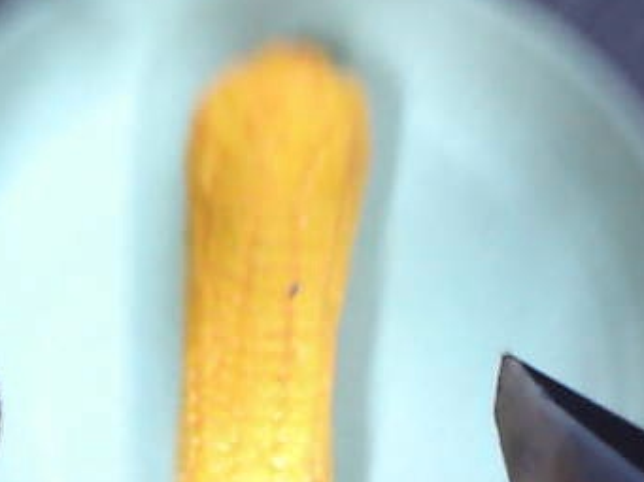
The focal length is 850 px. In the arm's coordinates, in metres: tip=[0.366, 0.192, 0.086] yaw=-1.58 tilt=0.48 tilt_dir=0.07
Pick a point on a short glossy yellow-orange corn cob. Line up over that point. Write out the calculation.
Short glossy yellow-orange corn cob: at (280, 131)
Going straight down, the gripper lands at: (253, 361)
Error right in the picture ≈ 0.006 m
Error up in the picture ≈ 0.046 m
Picture right, in the arm's axes = (cos(yaw), sin(yaw)) = (cos(-1.58), sin(-1.58)) = (-0.009, -1.000)
Picture up, in the arm's axes = (-sin(yaw), cos(yaw)) = (1.000, -0.009)
Move = error right * picture right + error up * picture up = 0.006 * (-0.009, -1.000) + 0.046 * (1.000, -0.009) = (0.046, -0.006) m
Goal = tip + move = (0.366, 0.192) + (0.046, -0.006) = (0.412, 0.186) m
Distance to move = sqrt(0.046^2 + (-0.006)^2) = 0.046 m
Lined up to begin with (within 0.02 m)? 0.046 >= 0.02, so no
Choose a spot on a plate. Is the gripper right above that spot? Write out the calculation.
Plate: at (2, 223)
Going straight down, the gripper lands at: (253, 361)
Error right in the picture ≈ -0.061 m
Error up in the picture ≈ 0.030 m
Picture right, in the arm's axes = (cos(yaw), sin(yaw)) = (cos(-1.58), sin(-1.58)) = (-0.009, -1.000)
Picture up, in the arm's axes = (-sin(yaw), cos(yaw)) = (1.000, -0.009)
Move = error right * picture right + error up * picture up = -0.061 * (-0.009, -1.000) + 0.030 * (1.000, -0.009) = (0.031, 0.061) m
Goal = tip + move = (0.366, 0.192) + (0.031, 0.061) = (0.397, 0.253) m
Distance to move = sqrt(0.031^2 + 0.061^2) = 0.068 m
Lined up (within 0.02 m)? 0.068 >= 0.02, so no
